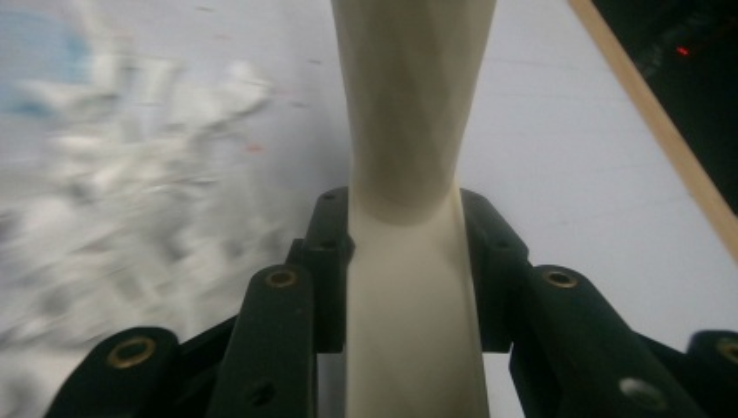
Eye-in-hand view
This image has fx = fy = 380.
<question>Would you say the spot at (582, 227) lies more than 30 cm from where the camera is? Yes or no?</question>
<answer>no</answer>
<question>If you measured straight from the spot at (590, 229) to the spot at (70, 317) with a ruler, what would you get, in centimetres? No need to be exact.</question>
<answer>Somewhere around 24 cm.</answer>
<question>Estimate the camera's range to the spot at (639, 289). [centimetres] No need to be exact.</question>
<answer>It's about 22 cm away.</answer>
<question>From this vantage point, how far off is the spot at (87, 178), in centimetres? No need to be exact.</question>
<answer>Estimated at 13 cm.</answer>
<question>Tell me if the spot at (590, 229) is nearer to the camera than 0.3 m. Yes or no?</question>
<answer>yes</answer>
